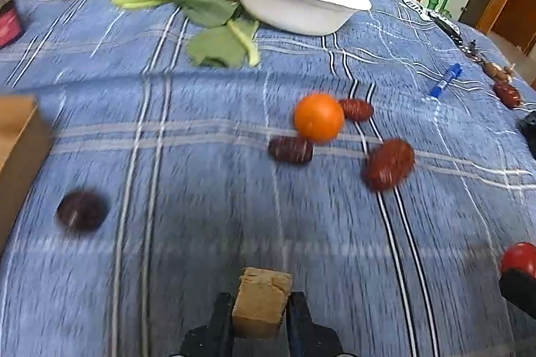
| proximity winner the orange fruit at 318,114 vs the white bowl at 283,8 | The orange fruit. |
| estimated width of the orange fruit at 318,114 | 3.2 cm. |
